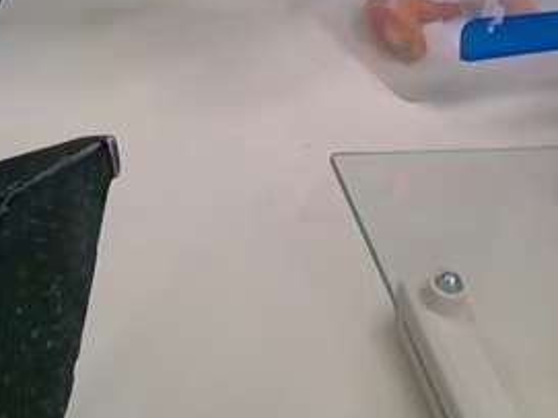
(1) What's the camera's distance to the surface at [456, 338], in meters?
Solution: The z-distance from the camera to the surface at [456, 338] is 0.248 meters.
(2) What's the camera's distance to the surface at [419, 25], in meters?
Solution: The z-distance from the camera to the surface at [419, 25] is 0.396 meters.
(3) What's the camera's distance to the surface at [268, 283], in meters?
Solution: The z-distance from the camera to the surface at [268, 283] is 0.297 meters.
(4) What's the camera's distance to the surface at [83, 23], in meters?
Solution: The z-distance from the camera to the surface at [83, 23] is 0.435 meters.
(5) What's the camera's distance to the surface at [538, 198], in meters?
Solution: The z-distance from the camera to the surface at [538, 198] is 0.357 meters.
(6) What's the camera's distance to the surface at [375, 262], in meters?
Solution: The z-distance from the camera to the surface at [375, 262] is 0.310 meters.
